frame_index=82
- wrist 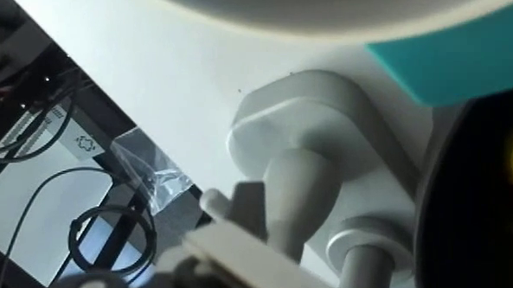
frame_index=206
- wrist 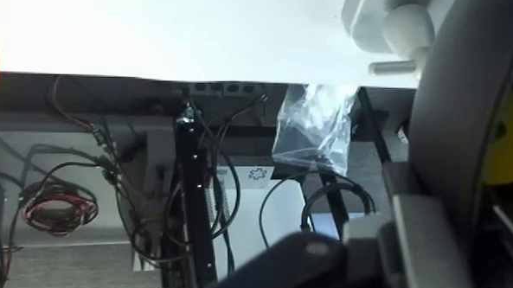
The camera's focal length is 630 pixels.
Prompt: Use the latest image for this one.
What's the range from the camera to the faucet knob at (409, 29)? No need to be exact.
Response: 0.3 m

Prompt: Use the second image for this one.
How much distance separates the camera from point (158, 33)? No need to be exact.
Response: 0.4 m

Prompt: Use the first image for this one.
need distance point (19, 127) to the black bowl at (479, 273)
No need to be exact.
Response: 1.5 m

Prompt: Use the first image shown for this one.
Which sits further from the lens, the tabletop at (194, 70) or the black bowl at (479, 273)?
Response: The tabletop

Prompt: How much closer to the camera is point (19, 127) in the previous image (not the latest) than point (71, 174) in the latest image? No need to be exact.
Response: 0.4 m

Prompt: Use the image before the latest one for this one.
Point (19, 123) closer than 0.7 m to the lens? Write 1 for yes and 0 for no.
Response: 0

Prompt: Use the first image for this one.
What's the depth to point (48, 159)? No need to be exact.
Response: 1.7 m

